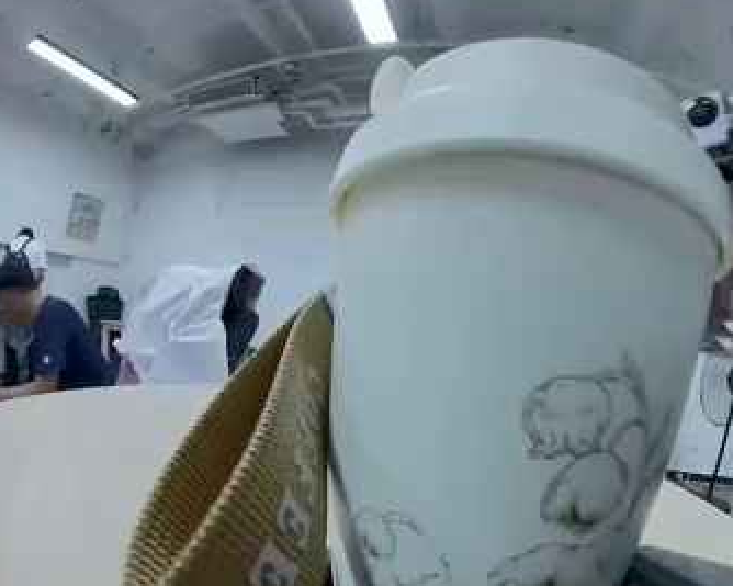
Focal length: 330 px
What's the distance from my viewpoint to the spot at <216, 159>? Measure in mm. 4311 millimetres
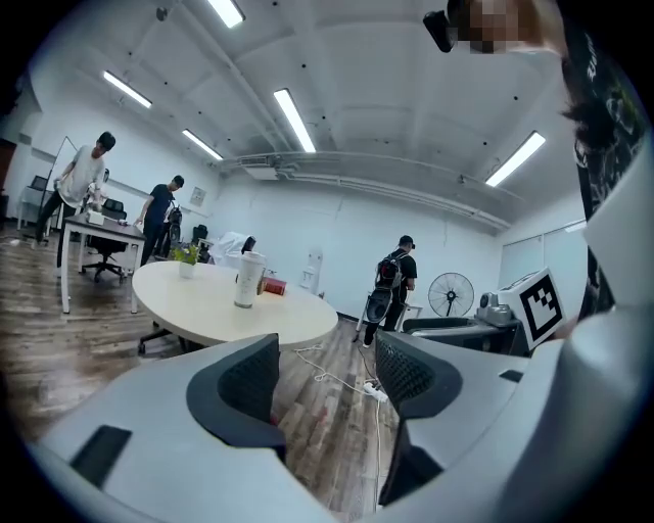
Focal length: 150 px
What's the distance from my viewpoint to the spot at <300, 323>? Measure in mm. 541 millimetres
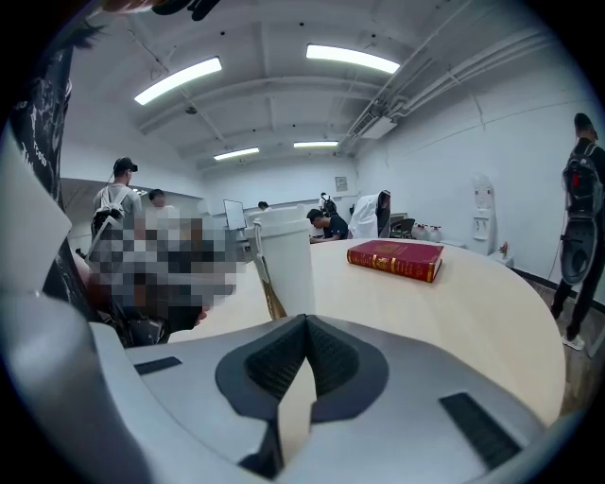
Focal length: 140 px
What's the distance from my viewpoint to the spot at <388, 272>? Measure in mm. 379 millimetres
